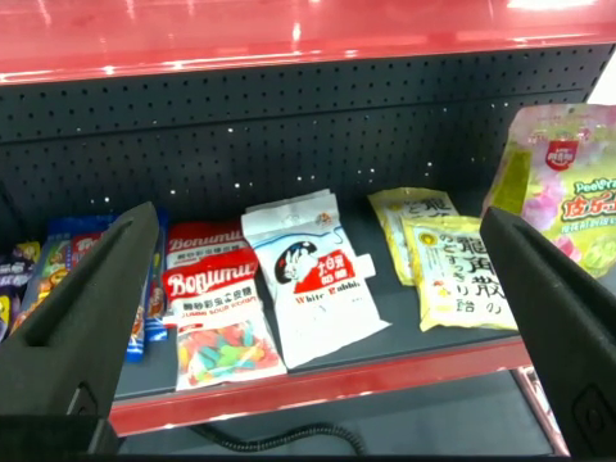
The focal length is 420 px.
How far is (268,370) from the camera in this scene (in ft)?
1.650

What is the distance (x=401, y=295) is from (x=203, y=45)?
463 millimetres

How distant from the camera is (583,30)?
23.2 centimetres

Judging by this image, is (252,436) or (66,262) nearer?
(66,262)

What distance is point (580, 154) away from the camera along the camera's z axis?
0.526 m

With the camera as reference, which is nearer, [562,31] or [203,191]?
[562,31]

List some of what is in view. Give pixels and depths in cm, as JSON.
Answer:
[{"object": "yellow bag", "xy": [458, 268], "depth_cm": 59.5}, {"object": "pink-and-green bag", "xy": [580, 186], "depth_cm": 52.9}, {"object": "white bag", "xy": [311, 277], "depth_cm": 55.7}]

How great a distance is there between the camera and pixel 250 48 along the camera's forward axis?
205 millimetres

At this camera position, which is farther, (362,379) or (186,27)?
(362,379)

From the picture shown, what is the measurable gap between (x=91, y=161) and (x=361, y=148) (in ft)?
1.310

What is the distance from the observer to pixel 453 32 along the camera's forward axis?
0.729ft

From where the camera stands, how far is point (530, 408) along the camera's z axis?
0.885 meters

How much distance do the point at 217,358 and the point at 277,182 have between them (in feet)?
0.972

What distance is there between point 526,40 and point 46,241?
628mm

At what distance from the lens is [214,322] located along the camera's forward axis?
514 millimetres

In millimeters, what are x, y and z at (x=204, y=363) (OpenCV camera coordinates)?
(-122, 158, 496)

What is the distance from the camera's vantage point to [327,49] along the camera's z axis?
214 mm

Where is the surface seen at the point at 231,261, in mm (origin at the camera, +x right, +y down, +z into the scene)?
(-102, 40, 564)
